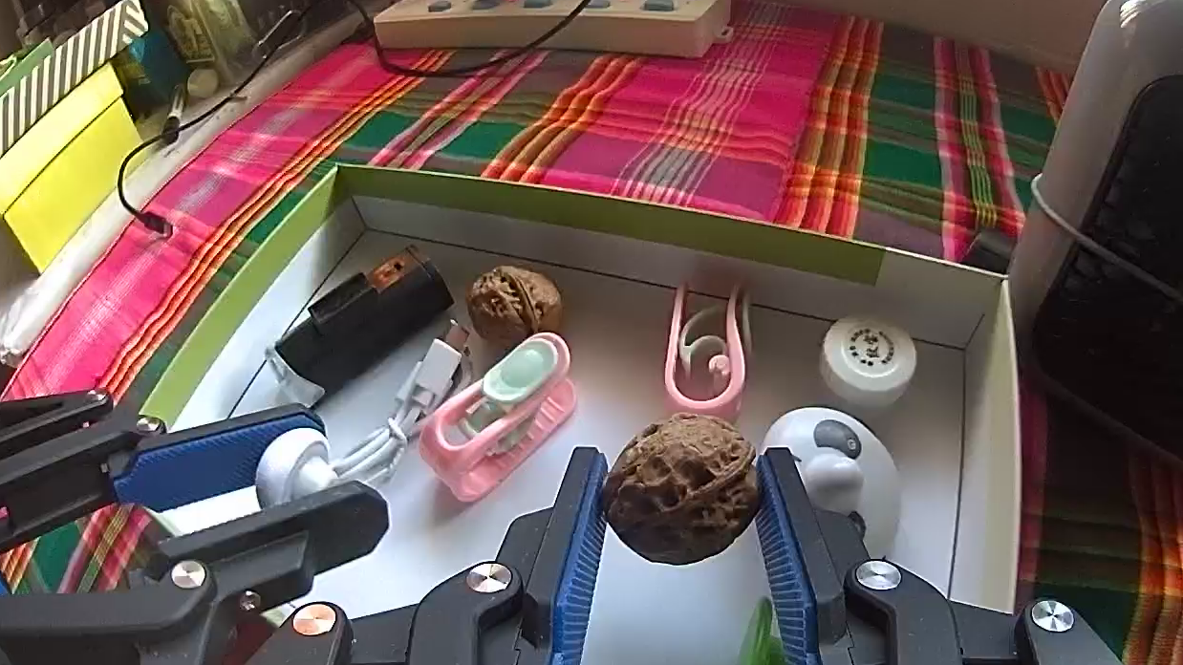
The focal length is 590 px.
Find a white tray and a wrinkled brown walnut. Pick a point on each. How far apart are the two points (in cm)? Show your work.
White tray: at (986, 403), depth ≈ 14.2 cm
Wrinkled brown walnut: at (682, 486), depth ≈ 10.3 cm
Gap across the image ≈ 8.3 cm
Depth gap = 14.2 - 10.3 = 3.9 cm
Distance = sqrt(gap across the image^2 + depth gap^2) = sqrt(8.3^2 + 3.9^2) = 9.2 cm
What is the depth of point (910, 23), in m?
0.356
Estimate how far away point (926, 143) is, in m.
0.259
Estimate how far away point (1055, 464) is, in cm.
14.8
